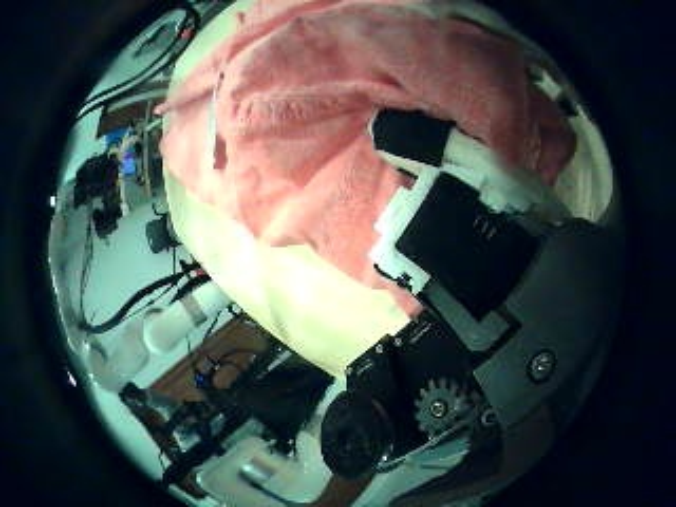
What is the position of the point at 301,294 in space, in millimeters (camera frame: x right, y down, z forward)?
(-36, 53, 179)

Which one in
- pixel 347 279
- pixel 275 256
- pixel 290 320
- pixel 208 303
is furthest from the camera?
pixel 208 303

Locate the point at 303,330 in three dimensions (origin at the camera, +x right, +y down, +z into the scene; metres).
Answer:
(-0.044, 0.122, 0.220)

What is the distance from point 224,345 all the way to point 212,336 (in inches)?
6.00

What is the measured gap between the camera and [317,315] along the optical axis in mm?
182

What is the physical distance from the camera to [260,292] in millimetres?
237

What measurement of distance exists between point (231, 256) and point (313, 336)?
7.35 inches

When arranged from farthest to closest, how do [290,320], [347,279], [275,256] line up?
[290,320], [275,256], [347,279]

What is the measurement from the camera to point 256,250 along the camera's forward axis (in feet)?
0.620

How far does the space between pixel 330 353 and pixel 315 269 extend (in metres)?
0.154

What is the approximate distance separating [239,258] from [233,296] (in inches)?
7.09

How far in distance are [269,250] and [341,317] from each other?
0.359 ft

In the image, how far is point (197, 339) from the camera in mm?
1088

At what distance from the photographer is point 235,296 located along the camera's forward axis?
1.076ft

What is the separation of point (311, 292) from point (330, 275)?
40 mm

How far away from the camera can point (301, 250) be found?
148mm

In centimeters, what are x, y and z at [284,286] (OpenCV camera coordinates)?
(-6.0, 4.6, 19.0)

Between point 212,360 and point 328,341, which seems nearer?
point 328,341

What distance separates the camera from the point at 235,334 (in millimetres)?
1345

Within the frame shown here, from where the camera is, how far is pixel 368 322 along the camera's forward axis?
5.66 inches

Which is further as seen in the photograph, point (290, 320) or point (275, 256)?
point (290, 320)

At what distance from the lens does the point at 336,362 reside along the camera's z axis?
21.9 centimetres

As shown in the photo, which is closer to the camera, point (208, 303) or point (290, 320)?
point (290, 320)
